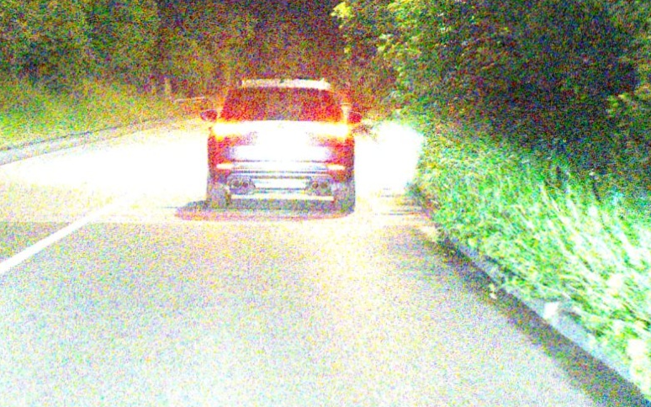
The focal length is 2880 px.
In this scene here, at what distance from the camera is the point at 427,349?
16.8 meters

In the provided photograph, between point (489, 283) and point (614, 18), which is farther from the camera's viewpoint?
point (489, 283)

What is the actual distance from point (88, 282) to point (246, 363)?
6.13 meters

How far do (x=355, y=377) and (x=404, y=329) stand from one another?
2.97 metres

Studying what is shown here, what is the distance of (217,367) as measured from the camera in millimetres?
15490

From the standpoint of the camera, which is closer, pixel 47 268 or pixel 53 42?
pixel 47 268

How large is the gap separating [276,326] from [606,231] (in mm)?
3108

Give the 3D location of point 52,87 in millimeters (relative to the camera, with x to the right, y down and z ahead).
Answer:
(-6763, -2842, 71153)

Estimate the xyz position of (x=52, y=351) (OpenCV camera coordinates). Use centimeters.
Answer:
(-155, 84, 1636)

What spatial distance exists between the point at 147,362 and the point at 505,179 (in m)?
8.91

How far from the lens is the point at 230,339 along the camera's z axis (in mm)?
17268

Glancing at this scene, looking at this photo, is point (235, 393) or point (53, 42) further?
point (53, 42)

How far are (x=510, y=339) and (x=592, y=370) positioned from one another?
1.95m

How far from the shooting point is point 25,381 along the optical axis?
578 inches

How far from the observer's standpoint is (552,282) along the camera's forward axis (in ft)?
62.3

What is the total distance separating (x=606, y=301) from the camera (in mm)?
16064

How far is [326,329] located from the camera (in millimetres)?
17952

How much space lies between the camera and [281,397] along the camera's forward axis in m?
14.0

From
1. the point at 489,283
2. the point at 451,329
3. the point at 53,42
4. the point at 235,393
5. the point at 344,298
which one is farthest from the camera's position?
the point at 53,42

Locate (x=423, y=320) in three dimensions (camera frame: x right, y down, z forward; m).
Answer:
(0.63, 0.75, 18.72)

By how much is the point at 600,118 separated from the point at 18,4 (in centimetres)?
4460

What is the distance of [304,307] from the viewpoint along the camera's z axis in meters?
19.7

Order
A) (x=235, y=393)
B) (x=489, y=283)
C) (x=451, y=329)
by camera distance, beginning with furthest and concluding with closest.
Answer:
(x=489, y=283), (x=451, y=329), (x=235, y=393)
